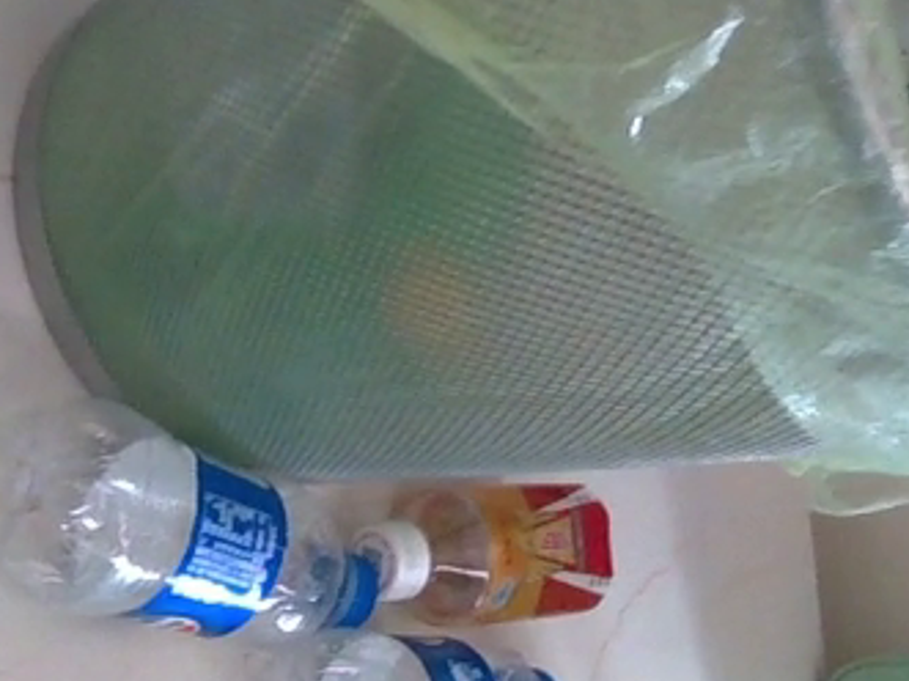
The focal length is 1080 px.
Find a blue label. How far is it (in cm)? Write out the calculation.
Position in the image: (223, 580)
Opposite edges: (191, 629), (255, 480)
Apparent span = sqrt((255 - 191)**2 + (629 - 480)**2) = 162 px
Actual span ~ 5.1 cm
Distance = focal length * actual span / apparent span = 1080 * 5.1 / 162 = 34.0 cm
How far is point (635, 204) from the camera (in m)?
0.217
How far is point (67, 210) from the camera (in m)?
0.353
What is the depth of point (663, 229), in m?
0.216
